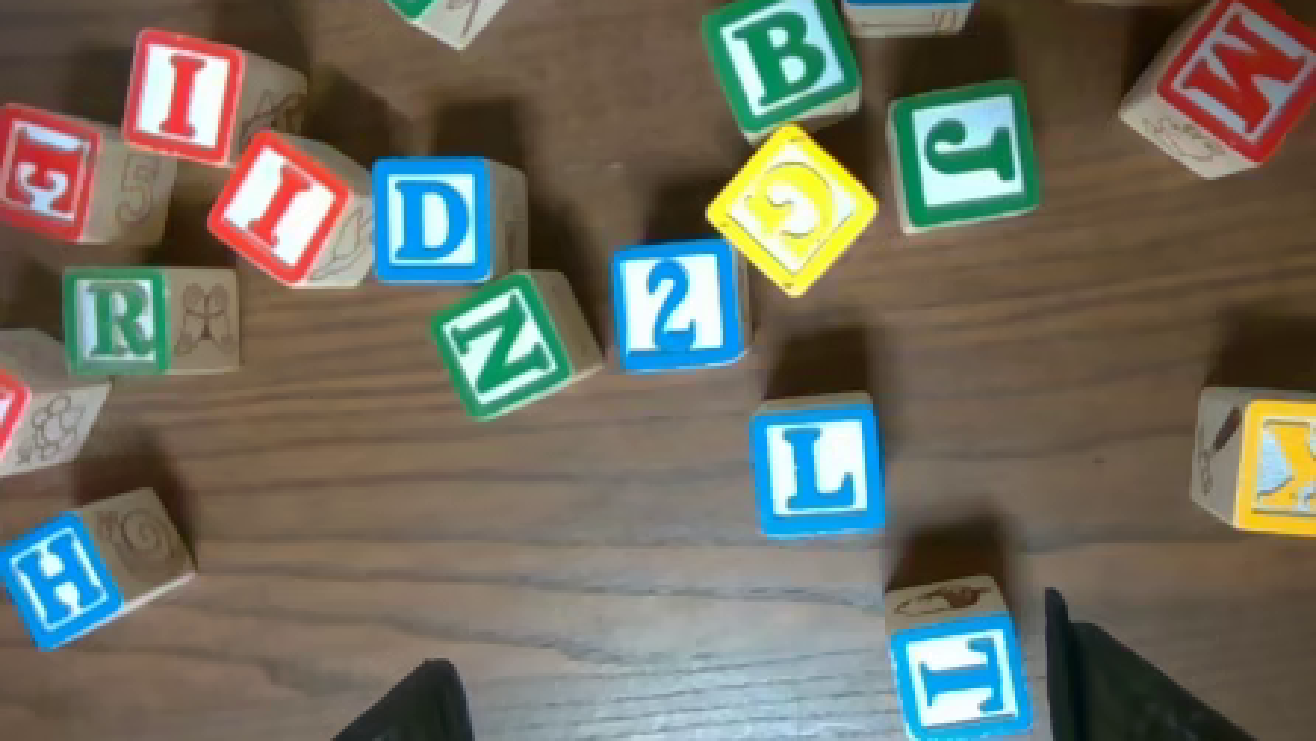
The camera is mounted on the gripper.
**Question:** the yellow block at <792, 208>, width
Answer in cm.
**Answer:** Around 3.0 cm

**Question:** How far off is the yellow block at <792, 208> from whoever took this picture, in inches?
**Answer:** Around 8.8 in

